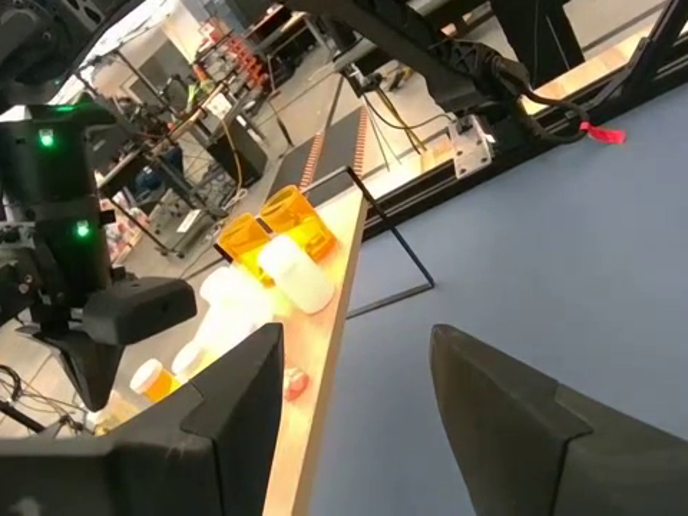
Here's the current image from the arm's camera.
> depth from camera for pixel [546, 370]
387 mm.
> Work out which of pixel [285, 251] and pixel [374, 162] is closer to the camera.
Pixel [285, 251].
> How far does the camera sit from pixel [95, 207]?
300 mm.
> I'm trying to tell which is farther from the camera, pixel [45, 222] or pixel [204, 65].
Pixel [204, 65].
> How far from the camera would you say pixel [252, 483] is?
73 mm.
